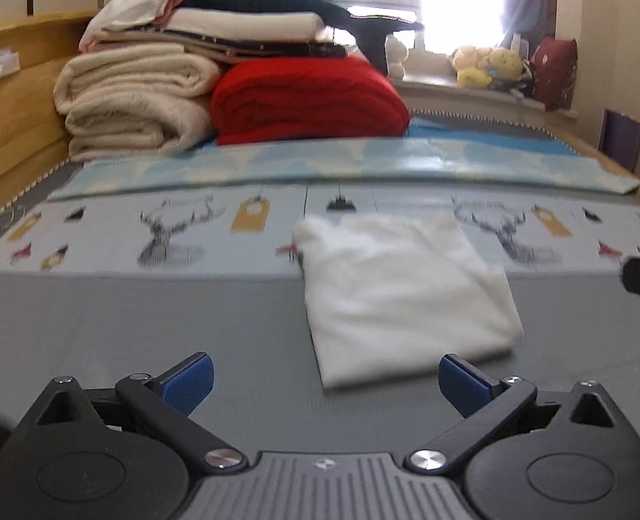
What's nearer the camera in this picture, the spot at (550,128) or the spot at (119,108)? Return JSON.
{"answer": "spot at (119,108)"}
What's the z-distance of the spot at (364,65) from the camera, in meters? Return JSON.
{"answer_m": 0.976}
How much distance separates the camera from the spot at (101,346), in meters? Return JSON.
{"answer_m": 0.380}
